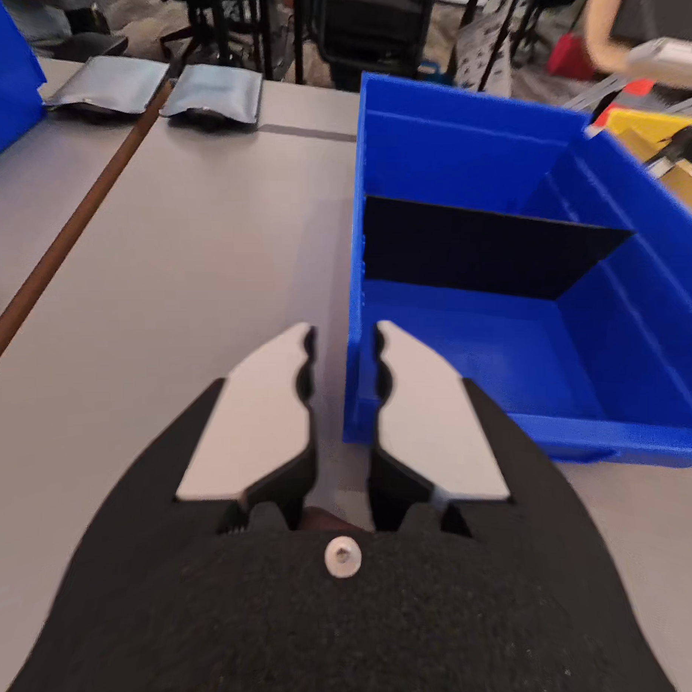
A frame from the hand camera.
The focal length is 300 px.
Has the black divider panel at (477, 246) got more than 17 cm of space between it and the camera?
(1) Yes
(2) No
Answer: (1) Yes
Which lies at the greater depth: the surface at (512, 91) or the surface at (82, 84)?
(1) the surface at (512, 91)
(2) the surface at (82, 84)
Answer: (1) the surface at (512, 91)
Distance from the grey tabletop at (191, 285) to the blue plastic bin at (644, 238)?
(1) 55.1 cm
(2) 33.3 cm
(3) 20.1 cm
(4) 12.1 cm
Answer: (2) 33.3 cm
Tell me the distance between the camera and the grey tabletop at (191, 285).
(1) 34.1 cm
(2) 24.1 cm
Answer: (2) 24.1 cm
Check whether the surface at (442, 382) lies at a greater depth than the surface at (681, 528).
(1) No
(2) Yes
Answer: (1) No
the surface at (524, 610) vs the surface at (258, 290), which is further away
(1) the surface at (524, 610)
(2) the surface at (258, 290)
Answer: (2) the surface at (258, 290)
